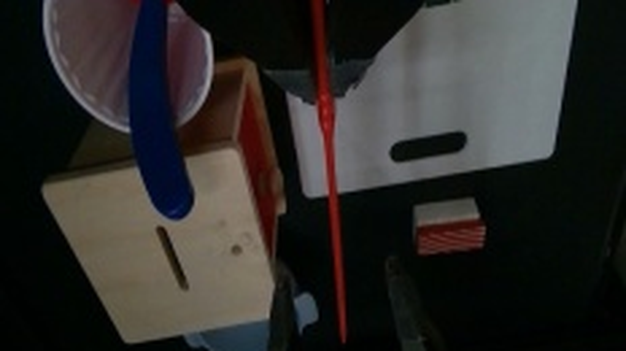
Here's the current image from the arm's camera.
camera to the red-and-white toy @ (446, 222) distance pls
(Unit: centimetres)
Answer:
46.7 cm from the camera.
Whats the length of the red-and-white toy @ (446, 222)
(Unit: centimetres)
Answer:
I'd guess 7.7 cm.
